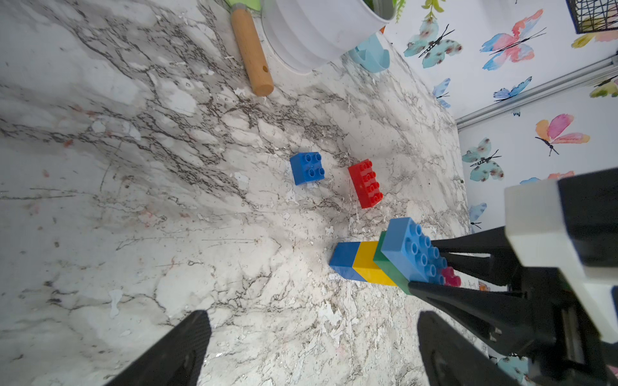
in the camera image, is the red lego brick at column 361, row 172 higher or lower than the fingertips higher
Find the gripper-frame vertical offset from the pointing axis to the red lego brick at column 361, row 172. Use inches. 1.0 inches down
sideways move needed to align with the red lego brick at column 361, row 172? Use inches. 2.9 inches to the right
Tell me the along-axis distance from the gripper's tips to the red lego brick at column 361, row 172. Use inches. 9.2 inches
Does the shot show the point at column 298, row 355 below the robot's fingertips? yes
